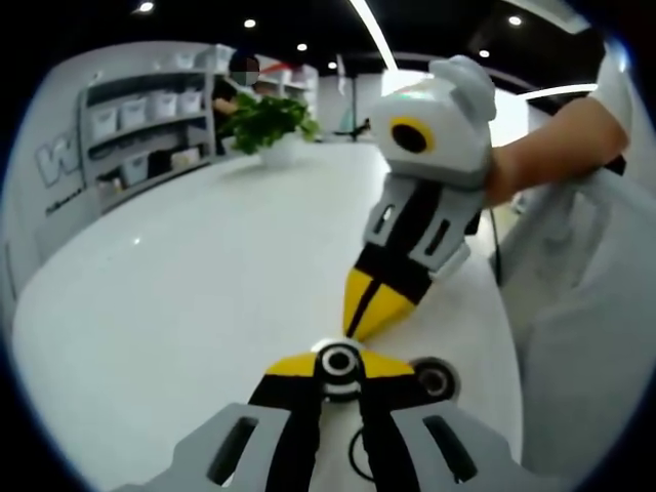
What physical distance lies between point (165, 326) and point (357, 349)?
176 millimetres

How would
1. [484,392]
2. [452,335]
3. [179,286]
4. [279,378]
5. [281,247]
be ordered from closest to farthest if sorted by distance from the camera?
[279,378] → [484,392] → [452,335] → [179,286] → [281,247]

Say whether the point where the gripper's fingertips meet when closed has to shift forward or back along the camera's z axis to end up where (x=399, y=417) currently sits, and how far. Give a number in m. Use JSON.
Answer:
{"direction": "back", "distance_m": 0.064}

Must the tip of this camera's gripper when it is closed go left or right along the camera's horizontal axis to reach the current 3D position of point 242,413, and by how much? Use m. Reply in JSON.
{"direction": "left", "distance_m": 0.034}

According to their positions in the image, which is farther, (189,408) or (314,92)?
(314,92)

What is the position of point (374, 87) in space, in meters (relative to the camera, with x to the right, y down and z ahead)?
(0.922, -3.773, 3.895)

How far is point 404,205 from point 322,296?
0.352 ft

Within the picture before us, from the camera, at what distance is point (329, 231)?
0.304 meters

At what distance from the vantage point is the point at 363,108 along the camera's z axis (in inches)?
166.32

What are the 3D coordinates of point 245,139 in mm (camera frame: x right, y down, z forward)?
(-312, -394, 647)

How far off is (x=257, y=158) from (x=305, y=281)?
107.1cm

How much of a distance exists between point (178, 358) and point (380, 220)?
19.5 cm

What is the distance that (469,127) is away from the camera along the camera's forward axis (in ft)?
0.284

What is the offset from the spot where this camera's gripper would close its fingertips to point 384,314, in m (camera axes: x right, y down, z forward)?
(0.027, -0.021, 0.011)

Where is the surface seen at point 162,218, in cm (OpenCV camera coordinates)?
(-39.7, -7.7, 38.4)

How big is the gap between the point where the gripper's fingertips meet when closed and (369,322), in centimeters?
2.8

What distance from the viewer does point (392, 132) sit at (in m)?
0.110

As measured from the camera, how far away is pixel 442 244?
119mm

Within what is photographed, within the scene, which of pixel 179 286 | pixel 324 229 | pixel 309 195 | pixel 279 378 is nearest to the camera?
pixel 279 378

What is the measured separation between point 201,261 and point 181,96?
2.257 meters

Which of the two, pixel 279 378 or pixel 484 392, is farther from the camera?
pixel 484 392

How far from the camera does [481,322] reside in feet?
0.517

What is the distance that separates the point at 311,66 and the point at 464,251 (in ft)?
16.904

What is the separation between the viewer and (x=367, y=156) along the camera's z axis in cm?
98.7

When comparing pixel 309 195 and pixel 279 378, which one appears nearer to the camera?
pixel 279 378

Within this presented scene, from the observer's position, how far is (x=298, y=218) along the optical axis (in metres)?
0.342

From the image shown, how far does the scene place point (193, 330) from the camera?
0.153 m
